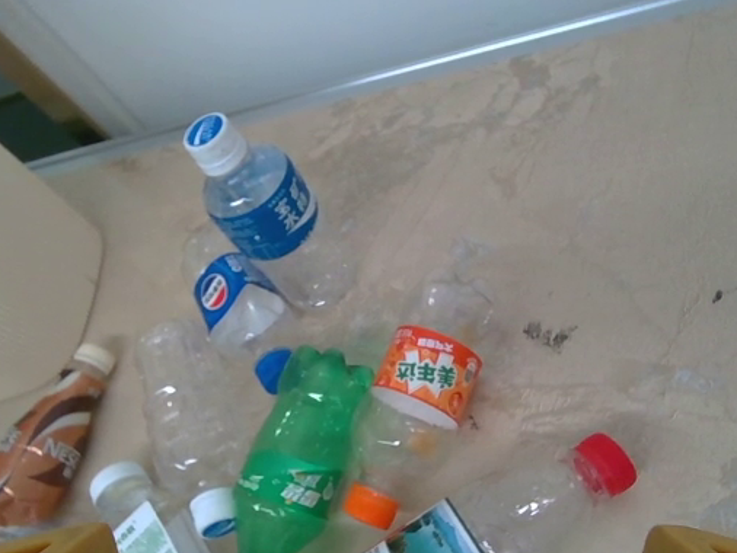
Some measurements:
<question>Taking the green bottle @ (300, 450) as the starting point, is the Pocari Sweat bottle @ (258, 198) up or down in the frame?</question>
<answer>up</answer>
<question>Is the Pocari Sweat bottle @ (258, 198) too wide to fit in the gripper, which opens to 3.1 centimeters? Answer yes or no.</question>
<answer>yes</answer>
